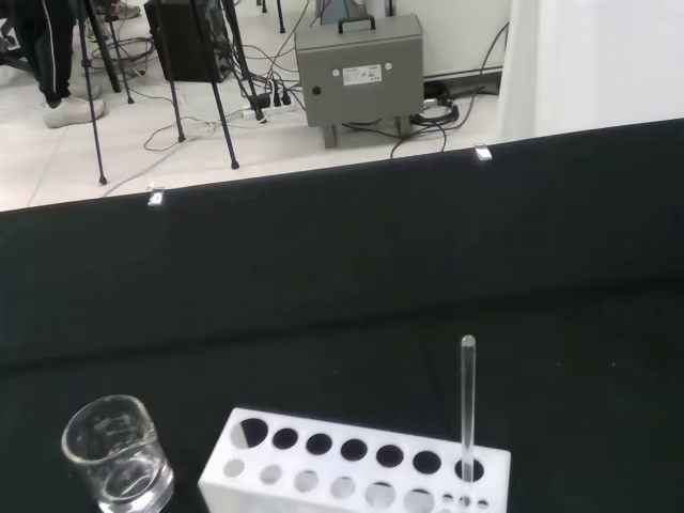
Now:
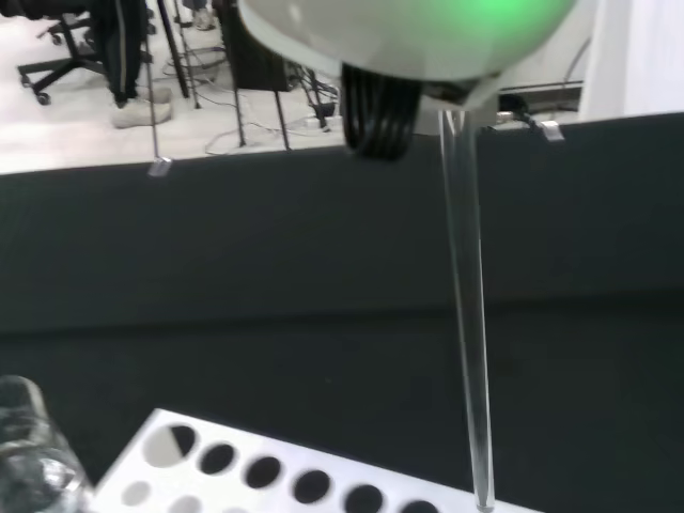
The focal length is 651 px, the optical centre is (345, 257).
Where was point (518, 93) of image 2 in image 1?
[440, 80]
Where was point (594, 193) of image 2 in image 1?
[518, 207]
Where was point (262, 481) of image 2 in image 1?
[320, 450]
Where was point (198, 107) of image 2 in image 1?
[131, 102]
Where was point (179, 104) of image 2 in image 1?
[110, 99]
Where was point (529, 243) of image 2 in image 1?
[472, 251]
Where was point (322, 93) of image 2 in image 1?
[255, 84]
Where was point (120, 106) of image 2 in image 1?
[52, 106]
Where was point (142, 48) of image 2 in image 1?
[71, 45]
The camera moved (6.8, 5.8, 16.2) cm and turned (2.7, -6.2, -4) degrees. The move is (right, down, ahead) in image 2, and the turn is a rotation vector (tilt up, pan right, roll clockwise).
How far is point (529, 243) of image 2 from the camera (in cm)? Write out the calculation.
Same point in image 1: (472, 251)
Lens distortion: small
Corrected for the turn = (472, 251) rotated by (-2.7, 6.2, 4) degrees = (546, 294)
Shift in y = 294 - 243 = 51 px
Pixels from centre = 294 - 257 = 37 px
Depth = (focal length × move down - pixels from centre × move ahead) / shift = (651 × 5.8 - 37 × 16.2) / 51 = (3775.8 - 599.4) / 51 = 3176.4 / 51 = 62.3 cm
